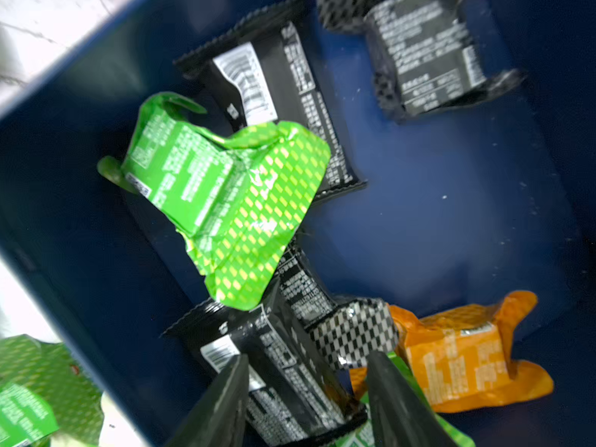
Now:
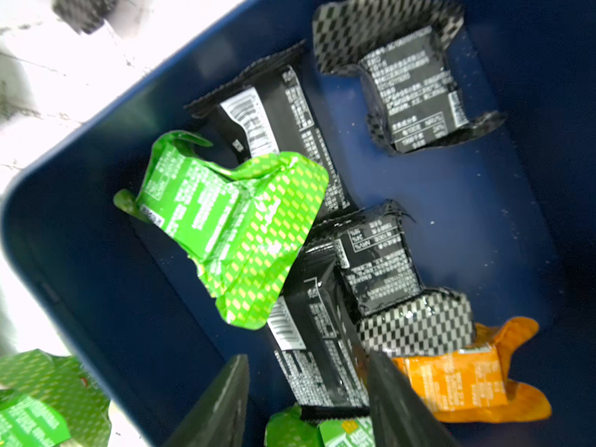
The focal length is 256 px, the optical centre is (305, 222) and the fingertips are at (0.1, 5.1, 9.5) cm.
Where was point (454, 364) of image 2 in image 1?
[457, 348]
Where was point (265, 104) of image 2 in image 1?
[262, 63]
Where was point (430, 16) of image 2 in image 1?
out of view
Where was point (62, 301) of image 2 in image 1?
[39, 272]
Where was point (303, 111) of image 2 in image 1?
[303, 71]
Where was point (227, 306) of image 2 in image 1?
[217, 284]
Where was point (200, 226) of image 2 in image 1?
[190, 197]
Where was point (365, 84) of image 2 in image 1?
[371, 42]
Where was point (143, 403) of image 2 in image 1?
[136, 393]
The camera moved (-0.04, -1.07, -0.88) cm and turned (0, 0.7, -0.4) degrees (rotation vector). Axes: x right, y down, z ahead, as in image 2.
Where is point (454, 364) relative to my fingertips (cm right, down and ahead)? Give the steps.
Same point in image 1: (457, 348)
Lens distortion: small, but non-square pixels can throw off triangulation
Depth: about 12.3 cm
Right of the camera: about 7.2 cm
Down from the camera: about 6.4 cm
From the fingertips = (right, down, depth) - fingertips = (7.2, 6.4, 12.3) - (0.1, 5.1, 9.5) = (7.1, 1.3, 2.8) cm
Between the fingers? no
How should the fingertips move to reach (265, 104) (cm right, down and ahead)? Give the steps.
Same point in image 1: (262, 63)
Lens distortion: small
Corrected for the turn = (262, 63) rotated by (0, -0.7, 0.4) degrees = (260, 62)
Shift in y = 62 - 104 = -42 px
Pixels from centre = 62 - 222 = -160 px
Depth = (focal length * move down - pixels from centre * move ahead) / shift = (256 * (-1.07) - (-160) * (-0.88)) / (-42) = (-273.92 - 140.8) / (-42) = -414.72 / (-42) = 9.9 cm
Right of the camera: about -1.5 cm
Down from the camera: about -4.2 cm
From the fingertips = (right, down, depth) - fingertips = (-1.5, -4.2, 9.9) - (0.1, 5.1, 9.5) = (-1.6, -9.3, 0.4) cm
Between the fingers? no
